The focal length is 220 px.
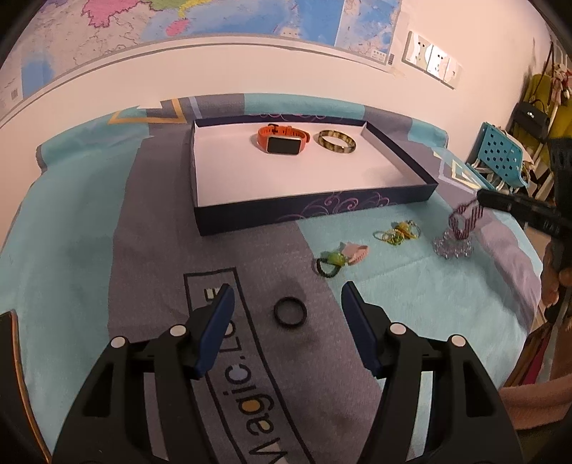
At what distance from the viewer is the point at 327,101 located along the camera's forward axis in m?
0.370

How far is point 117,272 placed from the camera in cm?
13.2

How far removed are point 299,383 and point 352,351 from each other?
4.2 centimetres

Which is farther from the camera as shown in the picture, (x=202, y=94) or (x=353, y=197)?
(x=202, y=94)

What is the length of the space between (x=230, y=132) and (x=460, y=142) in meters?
0.825

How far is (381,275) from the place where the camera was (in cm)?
17.3

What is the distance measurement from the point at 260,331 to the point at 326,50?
1.442ft

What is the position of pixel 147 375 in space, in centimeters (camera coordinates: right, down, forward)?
(-8.5, 8.9, 9.2)

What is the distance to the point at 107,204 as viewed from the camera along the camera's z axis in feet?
0.571

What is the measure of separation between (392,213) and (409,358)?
0.201 meters

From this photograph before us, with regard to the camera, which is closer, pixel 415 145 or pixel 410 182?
pixel 410 182

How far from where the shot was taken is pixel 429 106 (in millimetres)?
445

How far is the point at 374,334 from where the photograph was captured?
73 mm

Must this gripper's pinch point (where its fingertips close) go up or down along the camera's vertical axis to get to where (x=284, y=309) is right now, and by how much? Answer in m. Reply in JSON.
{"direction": "down", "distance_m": 0.019}

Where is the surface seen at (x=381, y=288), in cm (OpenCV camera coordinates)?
(7.7, 4.8, 16.4)

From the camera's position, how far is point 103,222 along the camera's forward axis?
158mm

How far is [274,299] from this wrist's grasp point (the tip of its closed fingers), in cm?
2.3

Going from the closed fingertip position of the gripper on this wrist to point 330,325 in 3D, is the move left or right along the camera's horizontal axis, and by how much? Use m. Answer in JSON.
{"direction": "right", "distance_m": 0.030}

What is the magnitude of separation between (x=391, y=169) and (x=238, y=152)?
22.5 cm

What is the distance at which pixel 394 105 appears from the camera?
16.66 inches

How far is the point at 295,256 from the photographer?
0.174 meters

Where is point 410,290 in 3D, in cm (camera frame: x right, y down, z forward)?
(10.8, 5.2, 16.6)

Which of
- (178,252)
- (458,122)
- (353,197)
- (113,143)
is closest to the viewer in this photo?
(178,252)

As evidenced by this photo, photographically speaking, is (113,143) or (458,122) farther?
(458,122)

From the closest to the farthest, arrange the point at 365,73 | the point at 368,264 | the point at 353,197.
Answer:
the point at 368,264
the point at 353,197
the point at 365,73

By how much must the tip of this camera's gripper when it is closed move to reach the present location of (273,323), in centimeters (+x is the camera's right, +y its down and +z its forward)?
(-0.9, 2.6, 0.4)

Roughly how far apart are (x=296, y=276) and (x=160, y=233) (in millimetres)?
119
